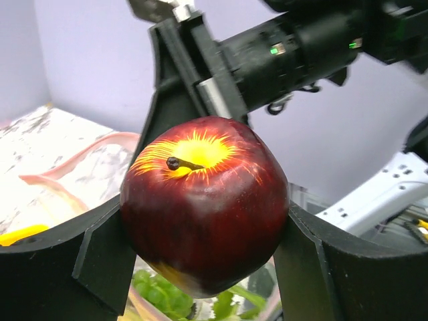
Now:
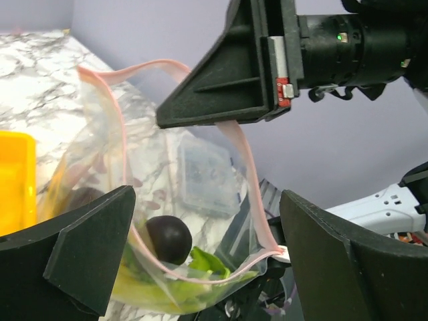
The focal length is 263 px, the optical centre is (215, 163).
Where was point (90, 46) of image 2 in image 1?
[75, 110]
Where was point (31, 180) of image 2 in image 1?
hidden
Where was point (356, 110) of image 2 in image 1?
[343, 88]
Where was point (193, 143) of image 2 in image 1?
hidden
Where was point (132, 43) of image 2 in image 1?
[110, 95]
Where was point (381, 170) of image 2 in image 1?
[390, 137]
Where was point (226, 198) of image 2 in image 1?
hidden
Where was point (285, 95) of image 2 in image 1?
moved
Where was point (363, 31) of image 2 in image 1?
moved
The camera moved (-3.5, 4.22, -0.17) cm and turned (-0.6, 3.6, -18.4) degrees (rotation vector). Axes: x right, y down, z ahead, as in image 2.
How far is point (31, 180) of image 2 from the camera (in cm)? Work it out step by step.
In image 1: hidden, so can't triangulate
Depth ≈ 37.1 cm
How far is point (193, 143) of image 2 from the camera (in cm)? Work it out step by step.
In image 1: hidden, so can't triangulate
Depth ≈ 66.7 cm
